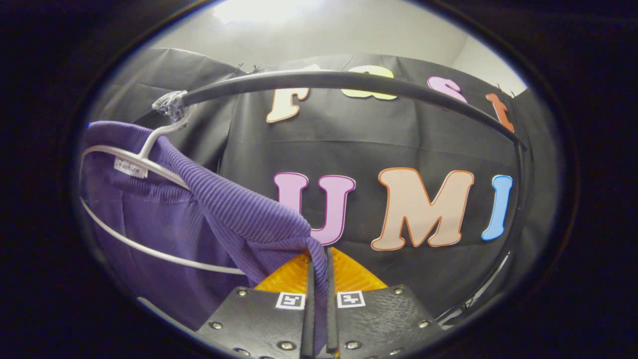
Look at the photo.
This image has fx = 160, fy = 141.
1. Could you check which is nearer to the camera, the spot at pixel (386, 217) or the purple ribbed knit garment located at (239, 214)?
purple ribbed knit garment located at (239, 214)
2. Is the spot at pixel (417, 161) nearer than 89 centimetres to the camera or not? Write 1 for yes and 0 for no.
1
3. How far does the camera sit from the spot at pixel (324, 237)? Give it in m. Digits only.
0.532
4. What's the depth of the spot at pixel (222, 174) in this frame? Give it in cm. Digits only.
64.3
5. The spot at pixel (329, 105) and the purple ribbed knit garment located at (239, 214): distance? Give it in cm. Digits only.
58.2
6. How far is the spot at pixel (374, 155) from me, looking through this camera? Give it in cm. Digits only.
47.5
